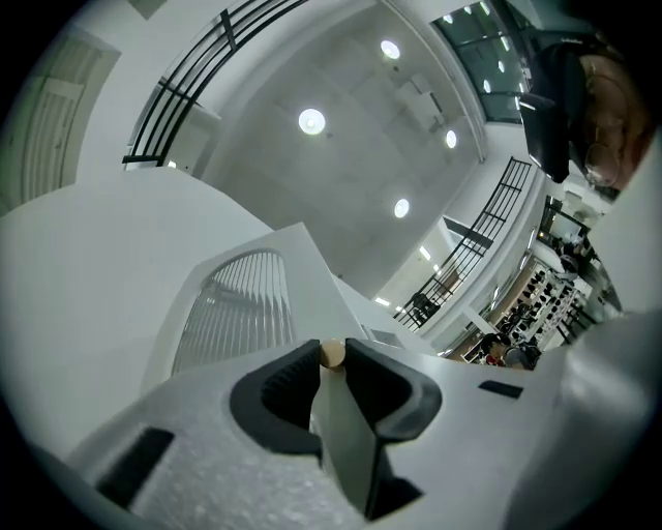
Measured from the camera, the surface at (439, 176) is 4.13 m away.
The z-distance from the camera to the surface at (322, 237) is 4.51 m.
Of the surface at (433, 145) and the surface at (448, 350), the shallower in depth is the surface at (433, 145).
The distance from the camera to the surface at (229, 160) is 2.79 m.
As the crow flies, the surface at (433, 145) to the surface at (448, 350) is 7.26 m.
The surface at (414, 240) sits 5.10 m from the camera.
